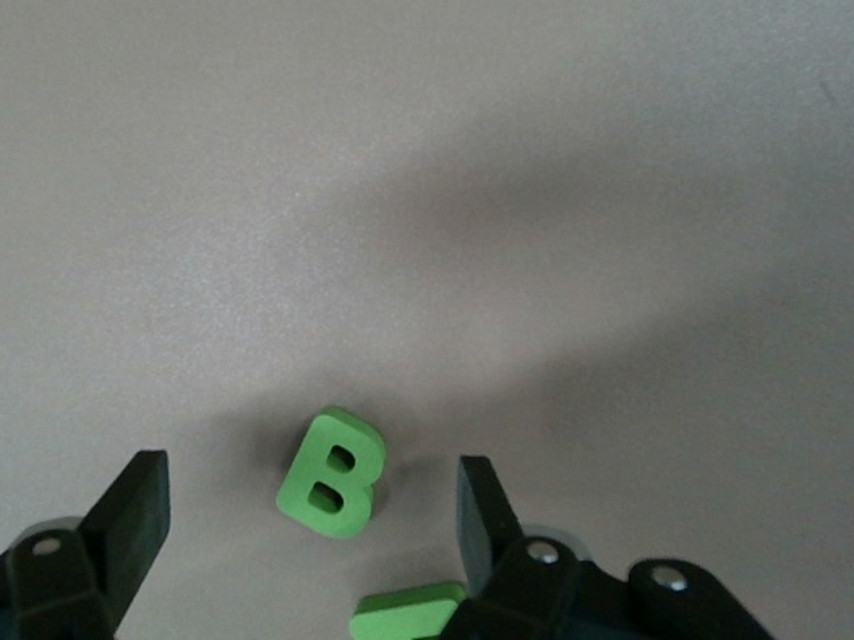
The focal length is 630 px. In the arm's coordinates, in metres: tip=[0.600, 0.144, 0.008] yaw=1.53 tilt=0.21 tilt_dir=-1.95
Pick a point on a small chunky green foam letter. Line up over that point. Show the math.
Small chunky green foam letter: at (326, 493)
Spot straight below the gripper: (316, 489)
Gap right in the picture ≈ 0.001 m
Gap up in the picture ≈ -0.004 m
Picture right, in the arm's axes = (cos(yaw), sin(yaw)) = (cos(1.53), sin(1.53)) = (0.041, 0.999)
Picture up, in the arm's axes = (-sin(yaw), cos(yaw)) = (-0.999, 0.041)
Move = gap right * picture right + gap up * picture up = 0.001 * (0.041, 0.999) + (-0.004) * (-0.999, 0.041) = (0.004, 0.001) m
New position = tip + move = (0.600, 0.144) + (0.004, 0.001) = (0.604, 0.145) m
Distance to move = sqrt(0.004^2 + 0.001^2) = 0.004 m
Lined up before moving (within 0.02 m)? 0.004 < 0.02, so yes
